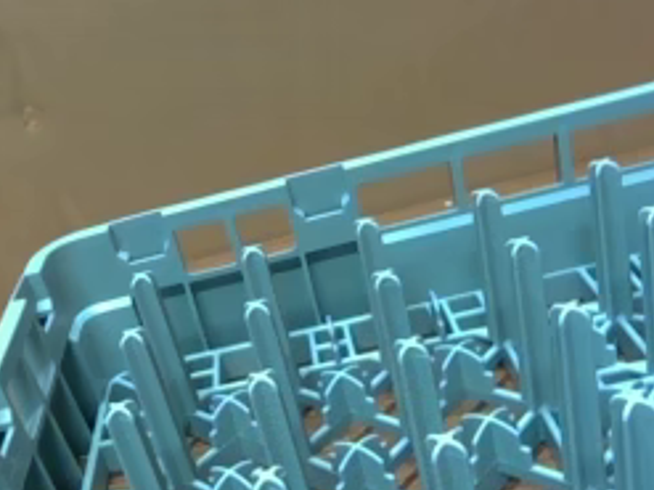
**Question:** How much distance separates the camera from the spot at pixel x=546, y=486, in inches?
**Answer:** Depth: 14.2 in.

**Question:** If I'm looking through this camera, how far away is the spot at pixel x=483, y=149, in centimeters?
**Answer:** Around 44.2 cm.

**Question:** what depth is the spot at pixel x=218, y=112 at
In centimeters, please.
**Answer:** 59.0 cm from the camera.

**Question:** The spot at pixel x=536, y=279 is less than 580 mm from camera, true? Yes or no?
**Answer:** yes

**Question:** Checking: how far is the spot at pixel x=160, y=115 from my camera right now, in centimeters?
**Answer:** It's about 58.6 cm away.

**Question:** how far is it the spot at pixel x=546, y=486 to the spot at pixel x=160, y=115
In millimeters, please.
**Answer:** approx 356 mm

